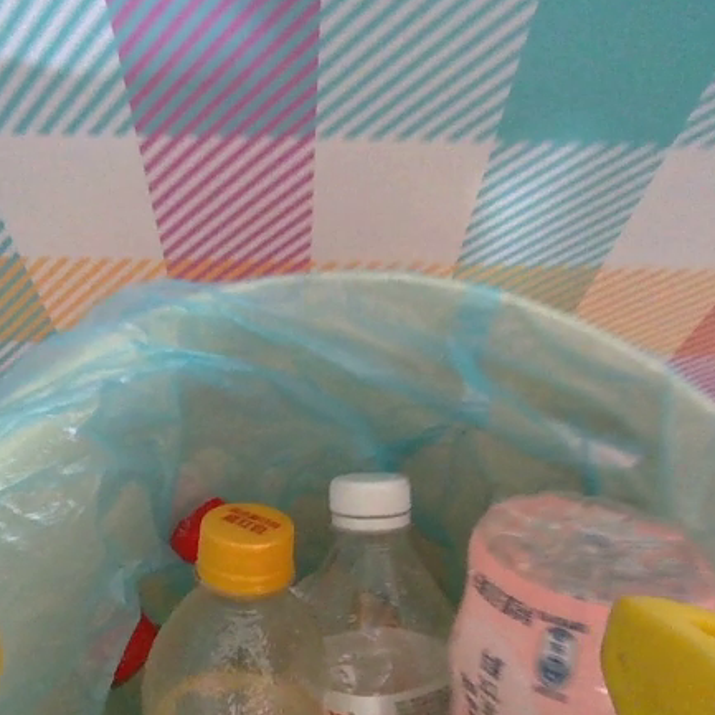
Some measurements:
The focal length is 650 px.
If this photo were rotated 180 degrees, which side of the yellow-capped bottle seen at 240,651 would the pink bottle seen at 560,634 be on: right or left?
left
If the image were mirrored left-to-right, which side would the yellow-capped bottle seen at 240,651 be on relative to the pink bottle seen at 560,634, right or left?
right
